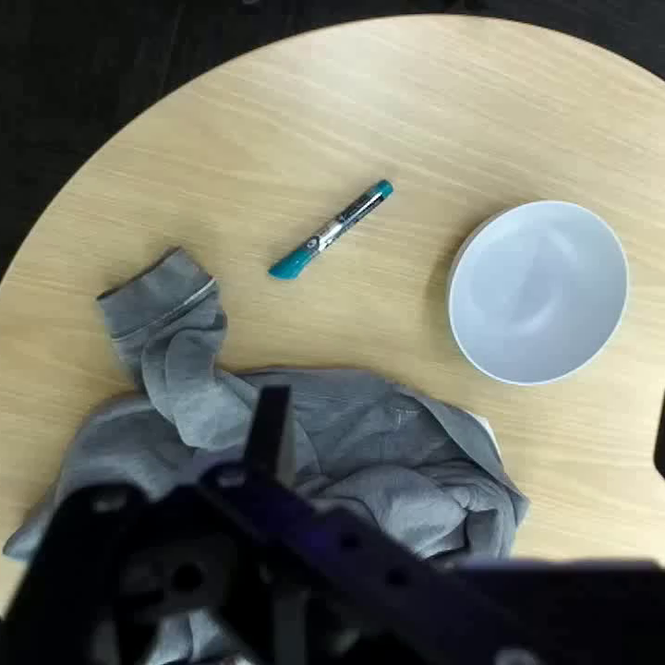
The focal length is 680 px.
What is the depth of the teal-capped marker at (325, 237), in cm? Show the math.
Actual span ≈ 13.1 cm
Opposite edges: (276, 277), (391, 186)
Span in the image = √((391 - 276)² + (277 - 186)²) = 147 px
Distance = focal length × actual span / span in the image = 680 × 13.1 / 147 = 60.6 cm
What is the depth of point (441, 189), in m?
0.622
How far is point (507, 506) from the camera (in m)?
0.675
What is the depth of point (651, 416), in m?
0.738
